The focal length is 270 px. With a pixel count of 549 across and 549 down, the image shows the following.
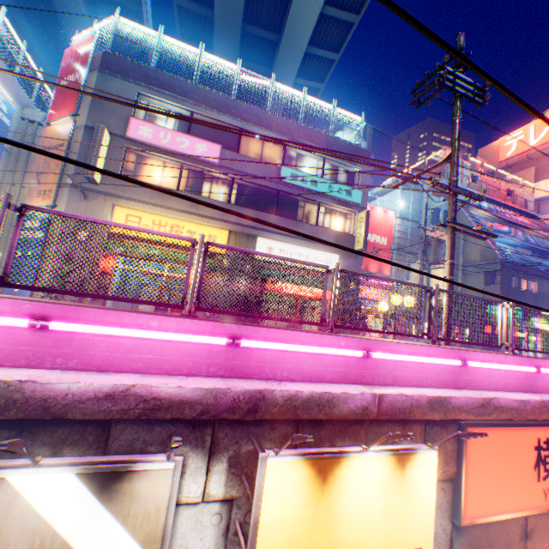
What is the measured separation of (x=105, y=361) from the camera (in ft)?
11.6

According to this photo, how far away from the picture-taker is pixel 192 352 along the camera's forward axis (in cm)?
389

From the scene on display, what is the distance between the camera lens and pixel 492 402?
5078mm

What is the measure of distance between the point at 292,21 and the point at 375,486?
27927mm

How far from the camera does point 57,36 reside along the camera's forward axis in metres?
27.8

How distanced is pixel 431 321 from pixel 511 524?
4035 mm

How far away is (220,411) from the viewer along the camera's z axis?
11.3 ft

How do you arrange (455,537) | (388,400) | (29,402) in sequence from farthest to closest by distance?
(455,537)
(388,400)
(29,402)

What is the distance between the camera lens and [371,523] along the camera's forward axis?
138 inches

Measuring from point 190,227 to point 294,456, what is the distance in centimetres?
1296

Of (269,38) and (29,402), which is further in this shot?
(269,38)

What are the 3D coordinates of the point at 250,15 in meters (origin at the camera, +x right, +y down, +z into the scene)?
(-1.92, -21.08, 22.30)

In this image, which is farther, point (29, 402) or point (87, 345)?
point (87, 345)

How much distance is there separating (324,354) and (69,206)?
45.0 ft

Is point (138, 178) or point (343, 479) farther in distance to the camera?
point (138, 178)

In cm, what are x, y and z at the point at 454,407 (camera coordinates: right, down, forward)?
(311, 231, 475)

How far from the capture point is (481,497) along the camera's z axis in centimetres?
487

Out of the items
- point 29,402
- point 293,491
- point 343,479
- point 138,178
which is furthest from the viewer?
point 138,178

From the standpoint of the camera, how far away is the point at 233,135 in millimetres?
16203

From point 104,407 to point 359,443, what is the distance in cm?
363

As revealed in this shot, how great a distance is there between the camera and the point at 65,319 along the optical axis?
11.2 ft

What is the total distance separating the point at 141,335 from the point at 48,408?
1.12 metres

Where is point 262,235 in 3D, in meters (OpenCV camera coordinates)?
(-0.71, -2.22, 15.59)
